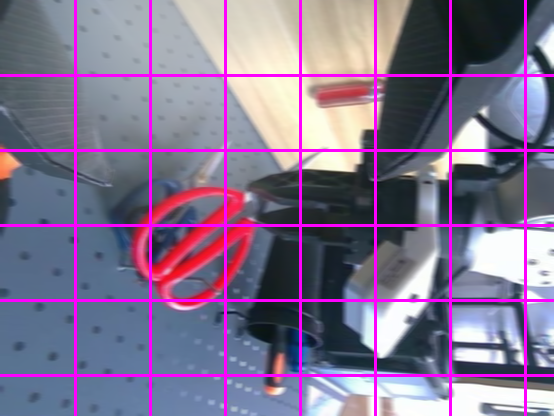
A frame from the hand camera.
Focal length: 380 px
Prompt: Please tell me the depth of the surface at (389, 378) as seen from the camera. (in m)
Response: Approximately 0.790m

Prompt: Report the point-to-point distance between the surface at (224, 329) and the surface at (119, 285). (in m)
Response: Approximately 0.155m

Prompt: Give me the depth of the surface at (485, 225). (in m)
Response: Approximately 0.203m

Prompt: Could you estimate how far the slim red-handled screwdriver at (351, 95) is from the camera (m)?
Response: Approximately 0.438m

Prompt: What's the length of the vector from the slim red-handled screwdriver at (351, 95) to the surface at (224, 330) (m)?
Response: Approximately 0.303m

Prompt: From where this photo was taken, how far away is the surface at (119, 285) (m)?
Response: Approximately 0.279m

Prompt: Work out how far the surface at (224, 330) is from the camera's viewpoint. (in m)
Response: Approximately 0.401m

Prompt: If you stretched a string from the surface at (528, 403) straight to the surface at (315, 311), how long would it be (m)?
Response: Approximately 1.275m

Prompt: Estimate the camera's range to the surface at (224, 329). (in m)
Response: Approximately 0.402m

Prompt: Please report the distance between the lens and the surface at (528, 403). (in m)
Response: Approximately 1.231m

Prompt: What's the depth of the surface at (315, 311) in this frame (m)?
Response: Approximately 0.386m

